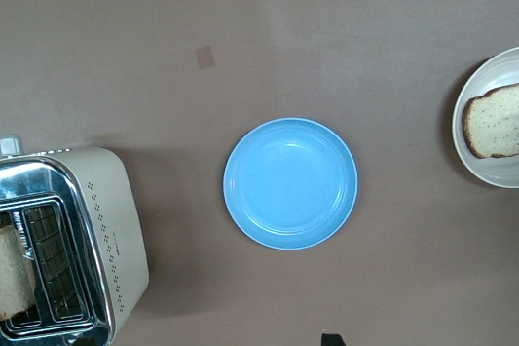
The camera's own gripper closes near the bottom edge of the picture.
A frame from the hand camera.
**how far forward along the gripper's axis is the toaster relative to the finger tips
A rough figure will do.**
252 millimeters.

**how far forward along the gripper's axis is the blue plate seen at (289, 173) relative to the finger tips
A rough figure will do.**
418 millimeters.

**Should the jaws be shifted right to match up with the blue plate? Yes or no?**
Yes.

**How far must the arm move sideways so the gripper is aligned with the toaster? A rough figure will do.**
Left: 175 millimeters.

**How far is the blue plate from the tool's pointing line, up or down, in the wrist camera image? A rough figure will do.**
Up: 65 millimeters.

